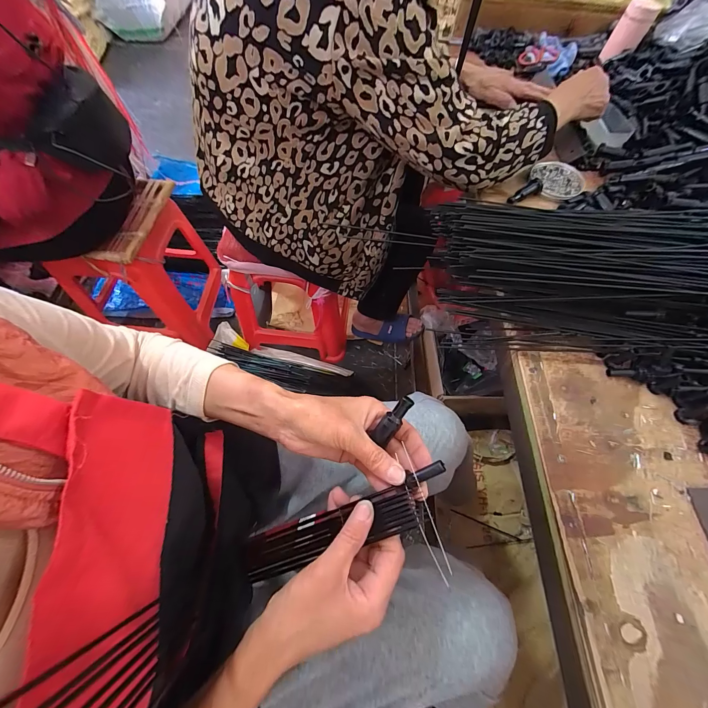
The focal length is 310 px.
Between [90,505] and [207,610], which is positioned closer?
[90,505]

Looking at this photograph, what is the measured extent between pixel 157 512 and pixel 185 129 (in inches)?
90.46

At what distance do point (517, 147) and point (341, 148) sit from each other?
0.938 feet

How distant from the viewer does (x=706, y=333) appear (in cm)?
37.4

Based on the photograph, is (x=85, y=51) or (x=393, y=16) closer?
(x=393, y=16)

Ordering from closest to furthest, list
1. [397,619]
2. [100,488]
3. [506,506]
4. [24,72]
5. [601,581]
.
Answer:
[100,488], [601,581], [397,619], [24,72], [506,506]

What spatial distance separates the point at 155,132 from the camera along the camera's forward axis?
1.791 metres

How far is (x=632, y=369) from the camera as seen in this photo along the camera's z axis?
1.240 feet

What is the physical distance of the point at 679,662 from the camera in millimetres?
264

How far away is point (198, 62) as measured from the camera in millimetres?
478

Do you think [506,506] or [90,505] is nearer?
[90,505]

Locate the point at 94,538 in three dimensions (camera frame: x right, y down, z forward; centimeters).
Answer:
(-15.0, 10.7, 18.0)

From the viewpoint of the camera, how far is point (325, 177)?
582 mm

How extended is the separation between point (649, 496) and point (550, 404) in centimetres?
12.4

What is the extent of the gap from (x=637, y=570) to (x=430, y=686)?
0.224 meters

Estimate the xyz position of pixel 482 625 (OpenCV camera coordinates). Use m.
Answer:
(0.128, 0.270, 0.310)

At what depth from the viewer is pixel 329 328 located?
1.060 m

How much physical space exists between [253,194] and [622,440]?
693 millimetres

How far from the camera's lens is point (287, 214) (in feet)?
2.068

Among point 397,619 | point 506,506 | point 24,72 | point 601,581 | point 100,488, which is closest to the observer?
point 100,488

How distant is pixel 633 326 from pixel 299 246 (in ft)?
1.921

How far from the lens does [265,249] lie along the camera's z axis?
693 millimetres

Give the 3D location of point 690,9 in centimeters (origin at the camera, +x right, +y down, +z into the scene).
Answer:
(70.0, -71.7, 64.7)
